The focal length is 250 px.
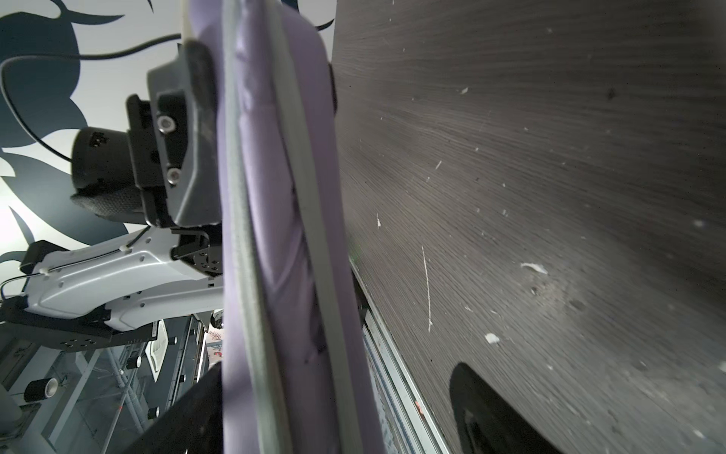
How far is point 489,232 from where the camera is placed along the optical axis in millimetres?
182

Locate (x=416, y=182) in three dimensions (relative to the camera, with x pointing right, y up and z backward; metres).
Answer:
(0.068, 0.044, -0.261)

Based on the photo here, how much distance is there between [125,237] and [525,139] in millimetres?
380

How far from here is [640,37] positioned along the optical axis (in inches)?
4.29

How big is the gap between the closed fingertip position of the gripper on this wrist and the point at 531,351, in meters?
0.129

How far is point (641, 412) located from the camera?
0.112 metres

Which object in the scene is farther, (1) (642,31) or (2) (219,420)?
(1) (642,31)

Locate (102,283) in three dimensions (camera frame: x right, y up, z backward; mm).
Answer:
(-275, -56, -282)

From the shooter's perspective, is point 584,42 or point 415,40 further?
point 415,40

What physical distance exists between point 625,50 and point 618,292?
10.2 centimetres

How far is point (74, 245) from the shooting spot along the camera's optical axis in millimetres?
575

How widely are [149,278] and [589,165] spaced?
0.382m

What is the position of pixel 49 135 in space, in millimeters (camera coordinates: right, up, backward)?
(-562, 165, -476)

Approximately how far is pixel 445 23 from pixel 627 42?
0.140 meters

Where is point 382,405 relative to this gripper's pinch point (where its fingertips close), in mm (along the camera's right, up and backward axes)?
(43, -171, -247)

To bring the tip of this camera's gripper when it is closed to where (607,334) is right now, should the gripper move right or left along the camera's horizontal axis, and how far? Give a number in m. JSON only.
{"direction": "right", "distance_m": 0.124}

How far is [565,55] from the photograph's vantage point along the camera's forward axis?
0.135m

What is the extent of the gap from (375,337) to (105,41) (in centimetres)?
64.9

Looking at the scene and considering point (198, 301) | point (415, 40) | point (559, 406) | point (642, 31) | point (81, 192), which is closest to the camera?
point (642, 31)

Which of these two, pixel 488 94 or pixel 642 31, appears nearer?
pixel 642 31

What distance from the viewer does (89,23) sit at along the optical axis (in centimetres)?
42.7

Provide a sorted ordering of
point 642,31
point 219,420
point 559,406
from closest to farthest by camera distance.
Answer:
point 219,420 → point 642,31 → point 559,406

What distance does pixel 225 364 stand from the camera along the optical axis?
0.247ft

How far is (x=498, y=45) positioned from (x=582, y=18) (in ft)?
0.162

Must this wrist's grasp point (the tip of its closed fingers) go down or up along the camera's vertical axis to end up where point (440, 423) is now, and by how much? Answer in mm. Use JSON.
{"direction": "down", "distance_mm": 119}

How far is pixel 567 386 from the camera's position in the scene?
0.456ft

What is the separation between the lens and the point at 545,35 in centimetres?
14.3
